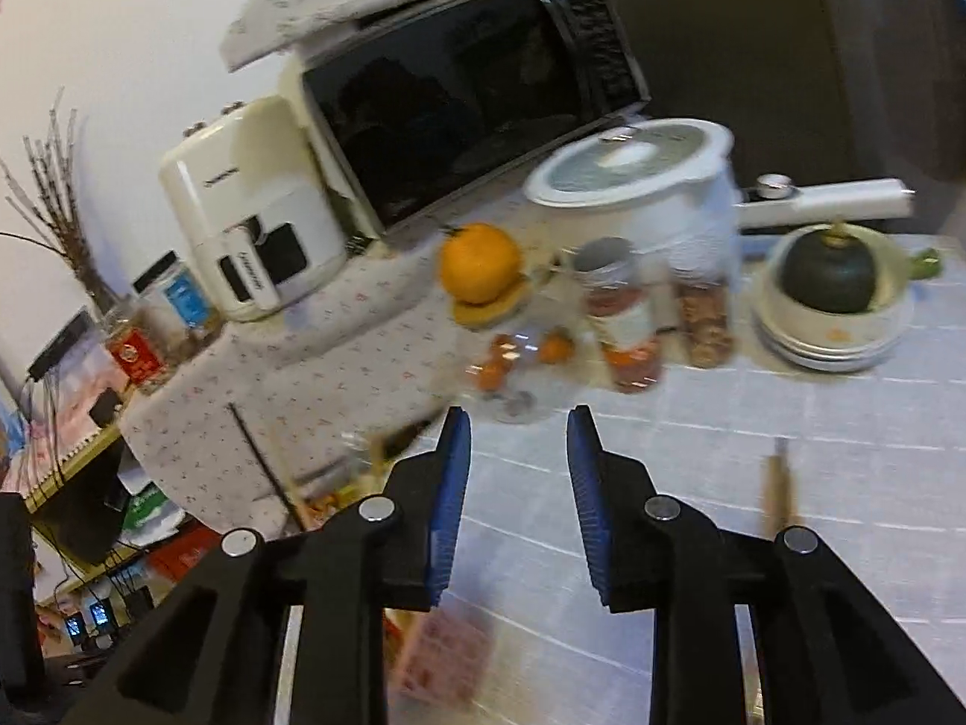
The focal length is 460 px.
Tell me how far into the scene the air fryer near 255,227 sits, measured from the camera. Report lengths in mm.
540 mm
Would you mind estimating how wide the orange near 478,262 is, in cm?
7.5 cm
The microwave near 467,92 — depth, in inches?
21.4 in
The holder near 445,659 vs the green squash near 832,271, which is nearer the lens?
the holder
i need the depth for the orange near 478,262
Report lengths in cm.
40.8 cm
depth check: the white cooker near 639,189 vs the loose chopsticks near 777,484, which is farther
the white cooker
